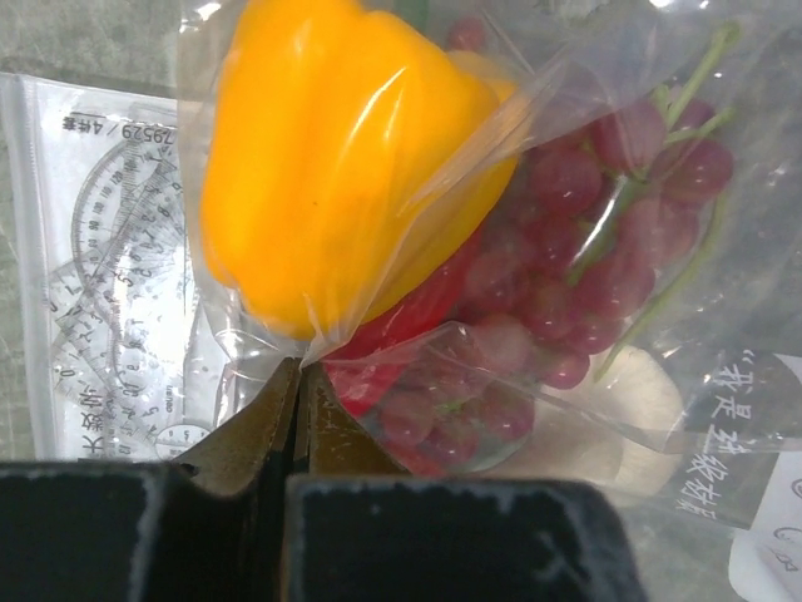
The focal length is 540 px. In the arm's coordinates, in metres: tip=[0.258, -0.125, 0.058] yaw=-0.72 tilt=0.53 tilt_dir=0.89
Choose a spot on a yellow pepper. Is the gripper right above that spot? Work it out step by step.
Yellow pepper: pixel (352, 105)
Going straight down, the gripper lands at: (314, 301)
Gap right in the image ≈ 0.011 m
Gap up in the image ≈ 0.068 m
Image right, in the arm's axes = (cos(yaw), sin(yaw)) = (cos(-0.72), sin(-0.72)) = (0.752, -0.659)
Image up, in the arm's axes = (-sin(yaw), cos(yaw)) = (0.659, 0.752)
Move = gap right * image right + gap up * image up = 0.011 * (0.752, -0.659) + 0.068 * (0.659, 0.752) = (0.053, 0.044) m
New position = tip + move = (0.258, -0.125) + (0.053, 0.044) = (0.311, -0.081) m
Length of the move = sqrt(0.053^2 + 0.044^2) = 0.069 m
Lined up (within 0.02 m)? 0.069 >= 0.02, so no
